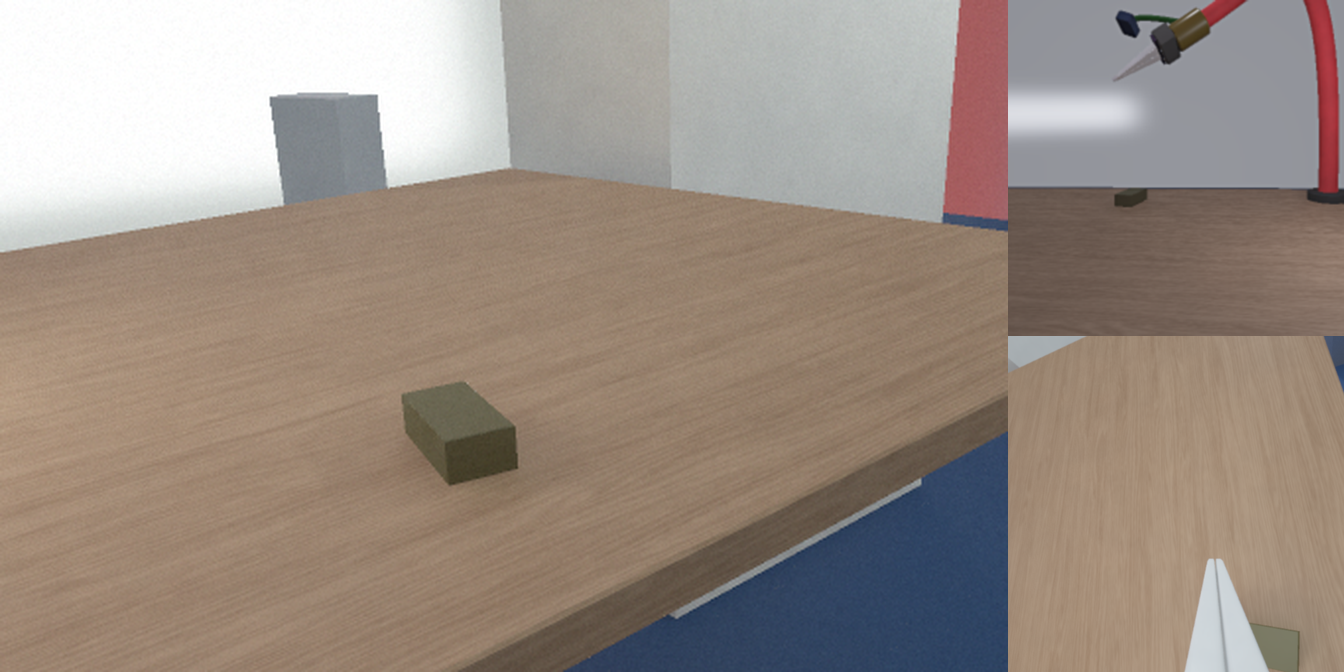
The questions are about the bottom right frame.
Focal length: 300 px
Relative to the camera, the surface at x=1082, y=663 sits at a depth of 440 mm.
The block at x=1278, y=647 is at a depth of 321 mm.
The distance from the camera to the surface at x=1019, y=358 comes out to 967 mm.
The estimated depth of the surface at x=1046, y=351 from the camera is 1096 mm.
The range from the camera to the surface at x=1220, y=364 is 539 mm.
